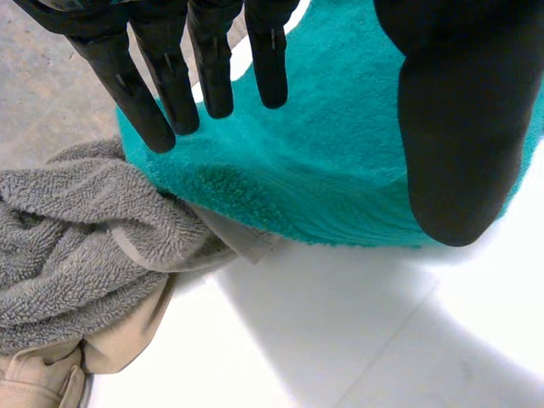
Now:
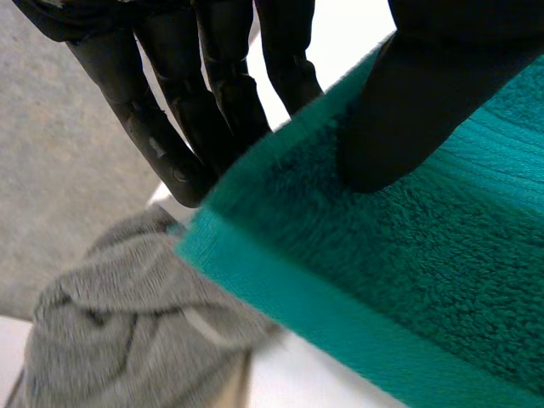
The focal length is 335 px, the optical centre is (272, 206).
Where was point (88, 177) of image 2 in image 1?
[64, 119]
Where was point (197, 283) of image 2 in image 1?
[127, 198]
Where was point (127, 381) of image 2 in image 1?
[37, 280]
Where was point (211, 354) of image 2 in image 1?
[126, 269]
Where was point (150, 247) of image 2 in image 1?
[95, 166]
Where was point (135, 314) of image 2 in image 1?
[63, 221]
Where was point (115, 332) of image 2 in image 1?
[37, 234]
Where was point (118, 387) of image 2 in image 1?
[25, 283]
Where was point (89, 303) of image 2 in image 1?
[18, 202]
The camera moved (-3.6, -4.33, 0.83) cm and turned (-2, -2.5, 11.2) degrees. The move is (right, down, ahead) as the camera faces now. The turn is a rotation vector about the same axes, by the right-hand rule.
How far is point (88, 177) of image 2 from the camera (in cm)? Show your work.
In image 1: (64, 119)
Lens distortion: small
Without the rotation = (64, 119) rotated by (2, 2.5, -11.2) degrees = (69, 149)
Parallax in y = 149 - 177 = -28 px
Pixels from centre = 149 - 206 = -57 px
Depth = (focal length · move down - pixels from centre · move ahead) / parallax = (335 · (-4.33) - (-57) · 0.83) / (-28) = (-1450.55 - (-47.31)) / (-28) = -1403.24 / (-28) = 50.1 cm
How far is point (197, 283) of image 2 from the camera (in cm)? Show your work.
In image 1: (127, 198)
Lens distortion: small
Without the rotation = (127, 198) rotated by (2, 2.5, -11.2) degrees = (144, 213)
Parallax in y = 213 - 283 = -70 px
Pixels from centre = 213 - 206 = 7 px
Depth = (focal length · move down - pixels from centre · move ahead) / parallax = (335 · (-4.33) - 7 · 0.83) / (-70) = (-1450.55 - 5.81) / (-70) = -1456.36 / (-70) = 20.8 cm
